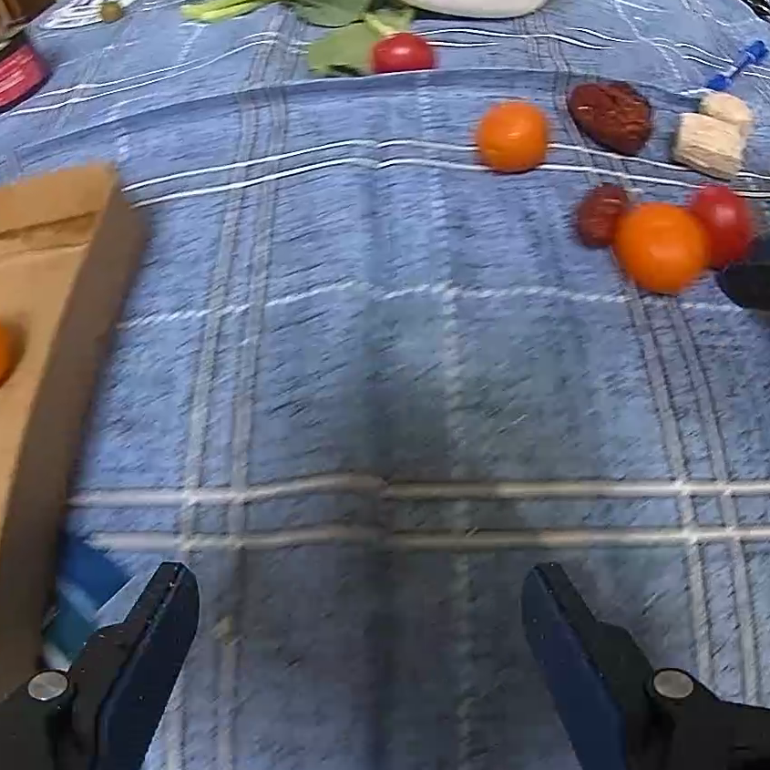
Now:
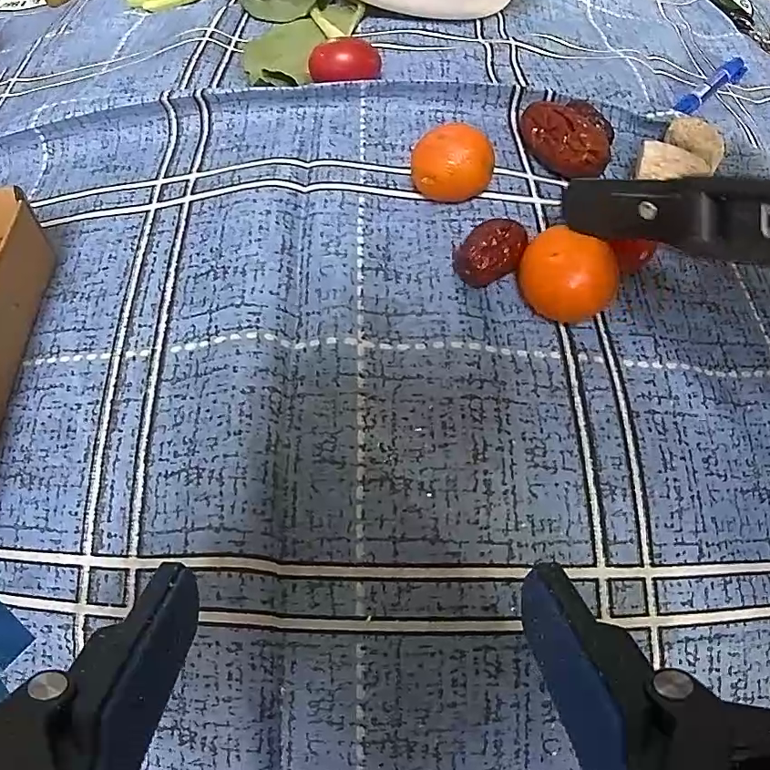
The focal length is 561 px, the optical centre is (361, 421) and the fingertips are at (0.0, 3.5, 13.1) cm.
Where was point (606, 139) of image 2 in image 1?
[647, 114]
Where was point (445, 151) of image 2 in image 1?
[507, 125]
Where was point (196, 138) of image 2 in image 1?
[273, 125]
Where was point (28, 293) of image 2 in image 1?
[122, 264]
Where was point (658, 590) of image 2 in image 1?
[735, 503]
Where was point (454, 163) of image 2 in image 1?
[516, 135]
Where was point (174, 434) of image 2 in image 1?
[277, 373]
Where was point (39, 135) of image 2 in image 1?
[117, 129]
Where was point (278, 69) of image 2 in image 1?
[343, 64]
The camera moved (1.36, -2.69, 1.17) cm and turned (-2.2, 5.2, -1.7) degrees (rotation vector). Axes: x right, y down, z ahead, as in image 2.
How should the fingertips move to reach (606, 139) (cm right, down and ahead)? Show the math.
Same point in image 1: (647, 114)
Lens distortion: too large to triangulate
Estimated depth ≈ 19.4 cm
Right of the camera ≈ 10.1 cm
Down from the camera ≈ -11.6 cm
From the fingertips = (right, down, depth) - fingertips = (10.1, -11.6, 19.4) - (0.0, 3.5, 13.1) = (10.1, -15.1, 6.3) cm
Is that point where the fingertips would close? no
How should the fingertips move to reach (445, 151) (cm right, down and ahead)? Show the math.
Same point in image 1: (507, 125)
Lens distortion: too large to triangulate
Estimated depth ≈ 18.3 cm
Right of the camera ≈ 3.0 cm
Down from the camera ≈ -9.7 cm
From the fingertips = (right, down, depth) - fingertips = (3.0, -9.7, 18.3) - (0.0, 3.5, 13.1) = (3.0, -13.2, 5.2) cm
Is that point where the fingertips would close? no
